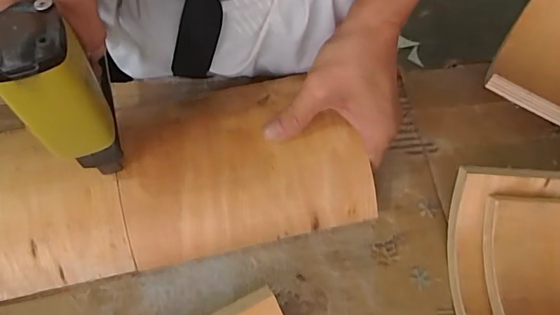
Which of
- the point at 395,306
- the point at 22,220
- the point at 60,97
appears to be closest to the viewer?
the point at 60,97

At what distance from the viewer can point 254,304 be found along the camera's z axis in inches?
11.91

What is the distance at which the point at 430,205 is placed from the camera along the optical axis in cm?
38.7

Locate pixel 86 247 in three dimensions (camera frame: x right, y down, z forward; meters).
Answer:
(-0.148, 0.069, 0.322)

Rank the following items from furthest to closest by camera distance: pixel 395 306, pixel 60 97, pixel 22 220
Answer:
1. pixel 395 306
2. pixel 22 220
3. pixel 60 97

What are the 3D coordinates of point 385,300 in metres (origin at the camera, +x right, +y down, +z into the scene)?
(0.083, 0.113, 0.351)

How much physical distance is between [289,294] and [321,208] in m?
0.072

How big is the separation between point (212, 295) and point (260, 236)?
2.34 inches

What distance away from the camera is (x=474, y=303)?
0.339 meters

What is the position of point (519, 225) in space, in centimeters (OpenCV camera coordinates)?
(17.9, 5.1, 34.3)

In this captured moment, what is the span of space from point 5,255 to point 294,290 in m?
0.221

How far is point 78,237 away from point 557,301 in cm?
35.6

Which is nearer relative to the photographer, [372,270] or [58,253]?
[58,253]

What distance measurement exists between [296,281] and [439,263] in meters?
0.118

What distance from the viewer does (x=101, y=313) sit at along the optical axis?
1.069 ft

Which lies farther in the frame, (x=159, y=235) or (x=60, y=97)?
(x=159, y=235)

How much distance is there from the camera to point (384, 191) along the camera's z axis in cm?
38.6

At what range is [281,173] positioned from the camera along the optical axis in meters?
0.350

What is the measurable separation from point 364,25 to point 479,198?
161 mm

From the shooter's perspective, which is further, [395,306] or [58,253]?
[395,306]

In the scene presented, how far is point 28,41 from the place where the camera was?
0.206 m

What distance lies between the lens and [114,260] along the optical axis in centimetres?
32.7

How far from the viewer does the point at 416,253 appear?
0.365 m
